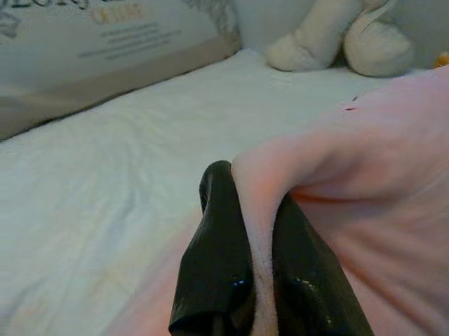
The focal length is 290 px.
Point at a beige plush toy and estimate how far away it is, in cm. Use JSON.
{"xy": [377, 50], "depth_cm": 84.3}
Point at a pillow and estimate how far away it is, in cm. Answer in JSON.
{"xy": [159, 41], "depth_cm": 94.4}
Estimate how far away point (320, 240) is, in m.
0.063
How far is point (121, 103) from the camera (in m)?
0.837
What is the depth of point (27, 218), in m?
0.437
